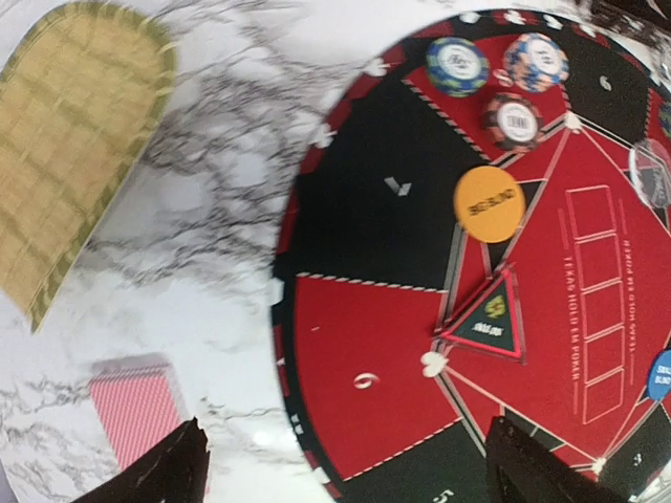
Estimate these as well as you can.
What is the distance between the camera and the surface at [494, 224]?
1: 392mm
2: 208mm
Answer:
2
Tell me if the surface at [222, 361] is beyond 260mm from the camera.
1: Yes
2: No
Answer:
2
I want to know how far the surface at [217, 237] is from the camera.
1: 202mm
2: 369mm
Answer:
1
